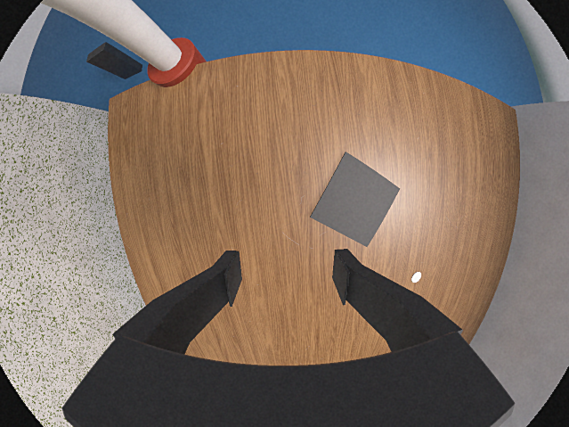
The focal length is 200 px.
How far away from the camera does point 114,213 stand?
1.156 ft

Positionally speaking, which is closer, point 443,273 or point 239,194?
point 239,194

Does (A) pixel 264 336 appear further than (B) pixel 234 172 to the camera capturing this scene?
Yes

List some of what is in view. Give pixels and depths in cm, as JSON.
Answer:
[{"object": "tile", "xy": [355, 201], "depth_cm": 28.6}, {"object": "coin", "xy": [416, 276], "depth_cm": 32.3}]

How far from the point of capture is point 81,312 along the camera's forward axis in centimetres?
20.4

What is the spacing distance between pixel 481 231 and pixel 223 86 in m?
0.604

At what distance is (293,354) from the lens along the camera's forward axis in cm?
36.4

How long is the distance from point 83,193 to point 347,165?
1.623 feet

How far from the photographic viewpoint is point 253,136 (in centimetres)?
26.6

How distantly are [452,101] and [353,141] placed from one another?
0.828 ft

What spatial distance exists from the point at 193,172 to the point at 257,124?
0.118 metres

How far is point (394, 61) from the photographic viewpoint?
9.25 inches

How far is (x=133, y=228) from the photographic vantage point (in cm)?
29.4

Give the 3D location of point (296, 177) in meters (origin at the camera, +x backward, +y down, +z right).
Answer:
(-0.281, -0.050, 0.018)

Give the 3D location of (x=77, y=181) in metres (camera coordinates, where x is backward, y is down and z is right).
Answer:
(-0.239, -0.062, -0.404)

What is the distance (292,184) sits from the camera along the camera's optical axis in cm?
28.3

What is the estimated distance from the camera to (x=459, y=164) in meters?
0.276

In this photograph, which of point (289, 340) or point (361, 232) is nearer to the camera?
point (361, 232)
